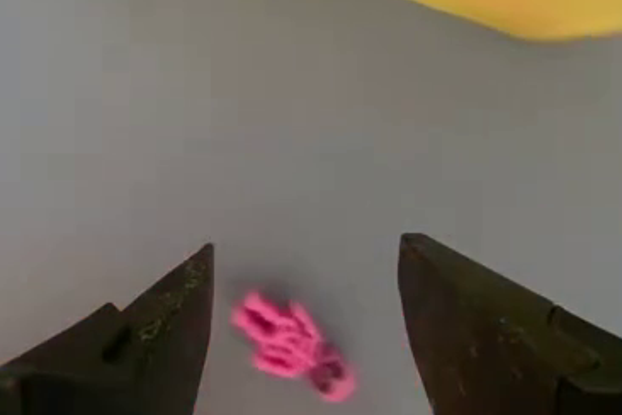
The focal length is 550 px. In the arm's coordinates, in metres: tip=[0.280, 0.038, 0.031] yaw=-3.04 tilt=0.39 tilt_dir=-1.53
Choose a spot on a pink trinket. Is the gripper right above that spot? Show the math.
Pink trinket: pixel (291, 342)
Where the gripper would land: (277, 242)
Gap right in the picture ≈ 0.003 m
Gap up in the picture ≈ -0.024 m
Picture right, in the arm's axes = (cos(yaw), sin(yaw)) = (cos(-3.04), sin(-3.04)) = (-0.995, -0.101)
Picture up, in the arm's axes = (-sin(yaw), cos(yaw)) = (0.101, -0.995)
Move = gap right × picture right + gap up × picture up = 0.003 × (-0.995, -0.101) + (-0.024) × (0.101, -0.995) = (-0.005, 0.024) m
Target = tip + move = (0.280, 0.038) + (-0.005, 0.024) = (0.275, 0.062) m
Distance to move = √((-0.005)² + 0.024²) = 0.025 m
Lined up (within 0.02 m)? 0.025 ≥ 0.02, so no
